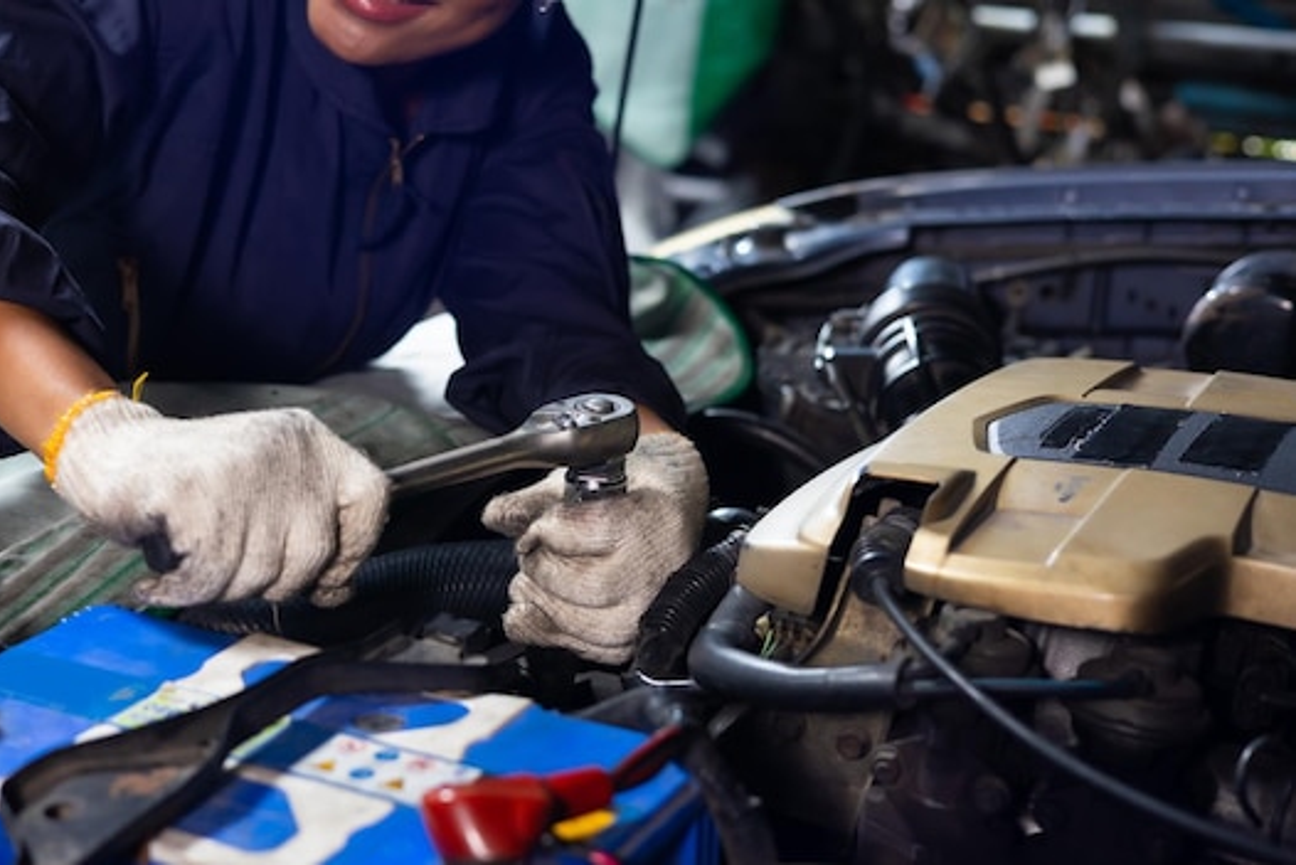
Teleop here, how wide is the gray work glove at (225, 499) so I can set the jaws?
(1) 0.1 m (2) 0.2 m
-> (1) 0.1 m
What's the distance to the black rubber hose at (383, 595) from the camera position?
(1) 2.2 m (2) 1.3 m
-> (2) 1.3 m
Is the black rubber hose at (383, 595)'s width bigger than 0.09 m?
(1) No (2) Yes
-> (1) No
